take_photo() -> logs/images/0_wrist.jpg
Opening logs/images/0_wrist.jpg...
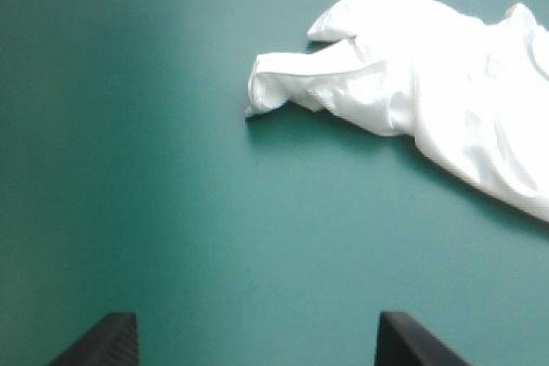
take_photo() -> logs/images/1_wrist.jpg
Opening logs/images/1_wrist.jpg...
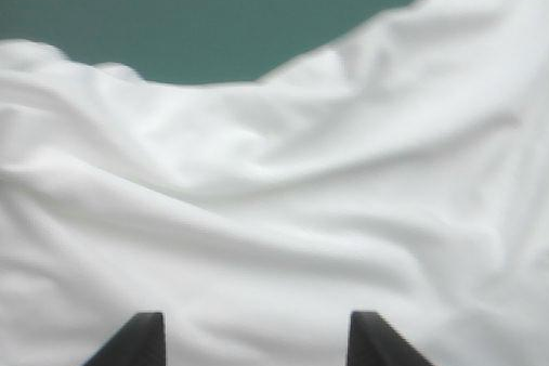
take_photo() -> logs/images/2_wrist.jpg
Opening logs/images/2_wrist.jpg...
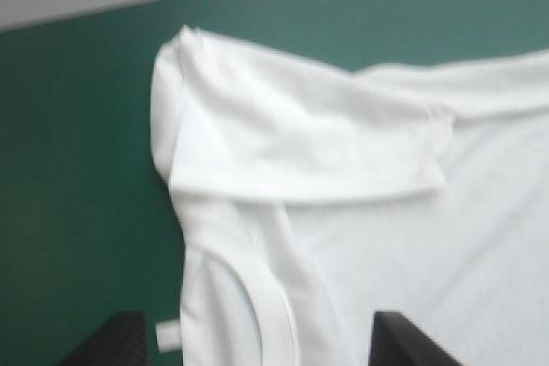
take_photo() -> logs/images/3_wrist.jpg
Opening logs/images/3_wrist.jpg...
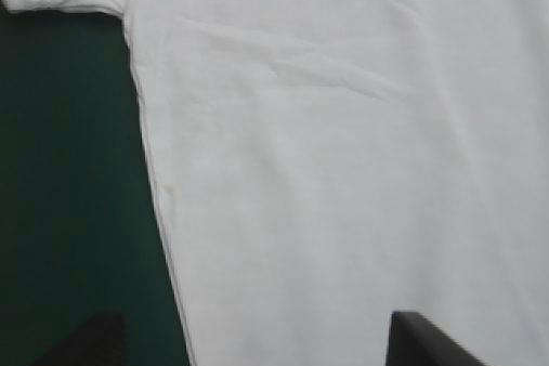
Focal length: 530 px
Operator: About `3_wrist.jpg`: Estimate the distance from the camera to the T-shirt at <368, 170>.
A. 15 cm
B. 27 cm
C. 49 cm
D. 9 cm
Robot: B
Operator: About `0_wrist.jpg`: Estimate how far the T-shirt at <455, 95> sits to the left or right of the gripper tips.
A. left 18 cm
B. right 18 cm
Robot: B
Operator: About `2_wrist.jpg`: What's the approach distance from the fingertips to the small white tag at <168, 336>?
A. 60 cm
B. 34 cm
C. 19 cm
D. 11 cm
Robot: C
